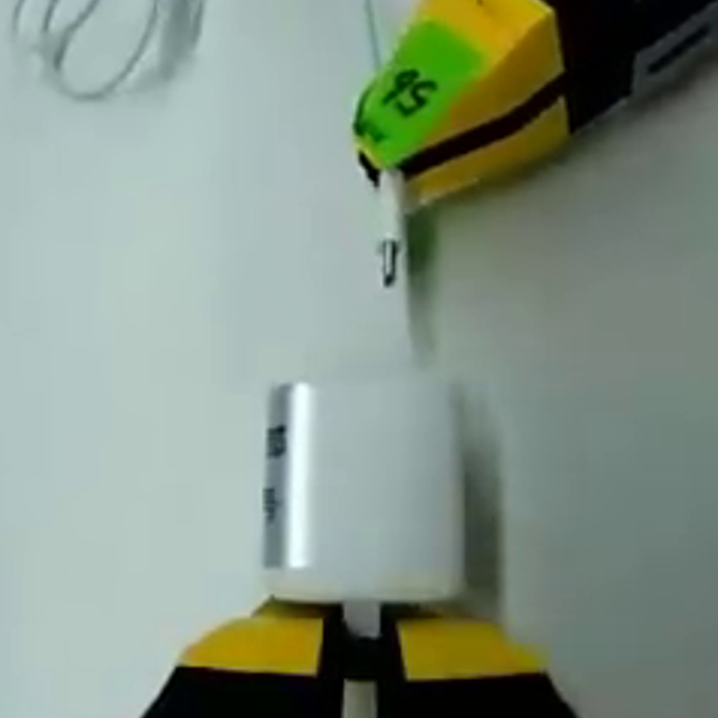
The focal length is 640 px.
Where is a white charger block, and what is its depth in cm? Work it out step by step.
Pixel: (363, 454)
Endpoints: (266, 488), (460, 488)
Span in the image = 460 - 266 = 194 px
Real span ≈ 3.1 cm
Depth = focal length · real span / span in the image = 640 · 3.1 / 194 = 10.2 cm
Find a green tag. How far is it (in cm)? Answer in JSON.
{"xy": [429, 70], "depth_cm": 12.4}
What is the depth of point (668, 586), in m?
0.126
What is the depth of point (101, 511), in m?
0.135
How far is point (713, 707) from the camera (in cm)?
11.3
